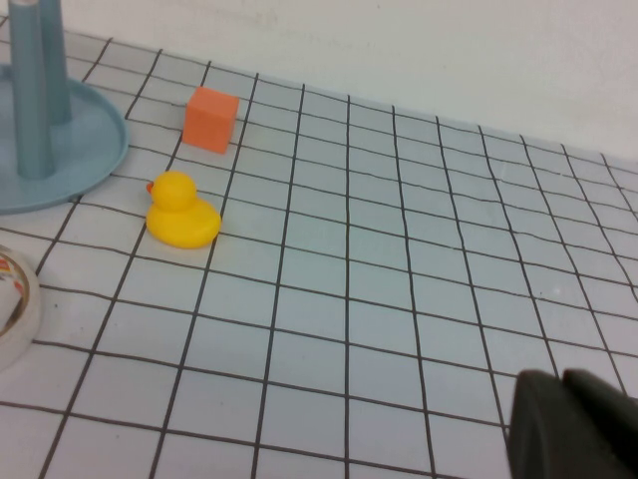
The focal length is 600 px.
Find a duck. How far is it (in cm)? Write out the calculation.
Position in the image: (180, 219)
Edge pixels: (152, 181), (202, 245)
Size in the image = √((202 − 152)² + (245 − 181)²) = 81 px
Physical size ≈ 5.3 cm
Distance = focal length × physical size ÷ size in the image = 600 × 5.3 ÷ 81 = 39.3 cm
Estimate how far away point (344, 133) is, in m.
0.566
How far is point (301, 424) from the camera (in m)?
0.332
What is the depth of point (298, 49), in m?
0.589
